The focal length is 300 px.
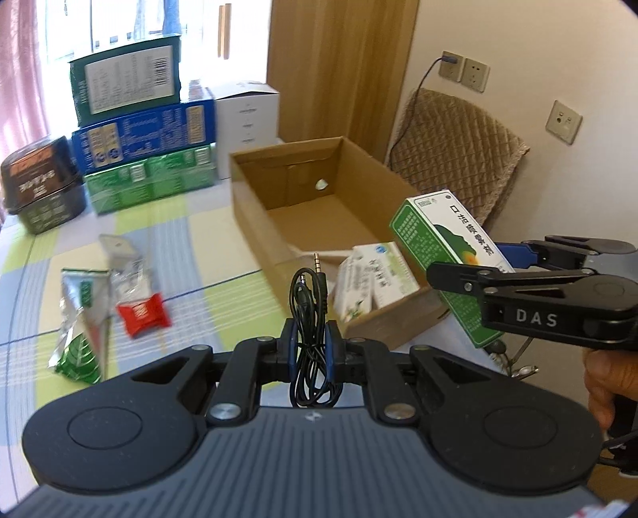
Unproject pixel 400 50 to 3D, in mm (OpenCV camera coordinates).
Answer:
(282, -657, 767)

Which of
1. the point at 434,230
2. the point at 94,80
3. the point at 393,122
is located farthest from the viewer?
the point at 393,122

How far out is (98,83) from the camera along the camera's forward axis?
1.072ft

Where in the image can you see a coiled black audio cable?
[311, 319]

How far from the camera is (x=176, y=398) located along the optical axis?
61 mm

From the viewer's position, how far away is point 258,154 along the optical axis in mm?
444

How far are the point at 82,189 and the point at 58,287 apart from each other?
0.695ft

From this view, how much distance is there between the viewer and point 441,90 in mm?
753

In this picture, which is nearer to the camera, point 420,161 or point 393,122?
point 420,161

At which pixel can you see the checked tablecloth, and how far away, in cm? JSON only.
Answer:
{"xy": [223, 303], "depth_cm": 38.6}

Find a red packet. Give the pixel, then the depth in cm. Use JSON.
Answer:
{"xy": [142, 315], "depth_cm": 32.3}

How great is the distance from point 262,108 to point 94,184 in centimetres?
35.6

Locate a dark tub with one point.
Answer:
[40,187]

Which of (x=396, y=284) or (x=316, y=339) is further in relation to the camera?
(x=396, y=284)

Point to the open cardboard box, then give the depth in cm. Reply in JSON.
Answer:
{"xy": [255, 215], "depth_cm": 36.4}

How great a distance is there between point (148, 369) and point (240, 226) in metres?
0.419

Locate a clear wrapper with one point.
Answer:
(124, 259)

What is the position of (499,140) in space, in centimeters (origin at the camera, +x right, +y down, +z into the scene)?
(46.8, -28.8, 60.4)

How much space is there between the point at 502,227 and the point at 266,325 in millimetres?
724

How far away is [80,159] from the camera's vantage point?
392mm

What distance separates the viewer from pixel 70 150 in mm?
397

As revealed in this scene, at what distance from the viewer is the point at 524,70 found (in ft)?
1.633

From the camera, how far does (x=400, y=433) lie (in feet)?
0.172
